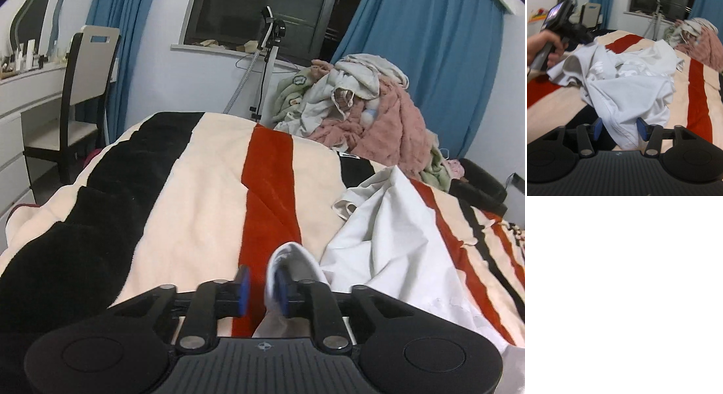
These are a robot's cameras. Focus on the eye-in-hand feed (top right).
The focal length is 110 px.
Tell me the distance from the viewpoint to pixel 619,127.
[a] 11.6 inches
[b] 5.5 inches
[b] 5.5 inches
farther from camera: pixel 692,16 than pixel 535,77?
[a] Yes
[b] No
[a] Yes
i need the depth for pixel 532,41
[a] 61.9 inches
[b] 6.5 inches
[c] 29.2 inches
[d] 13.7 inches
[b] 6.5 inches
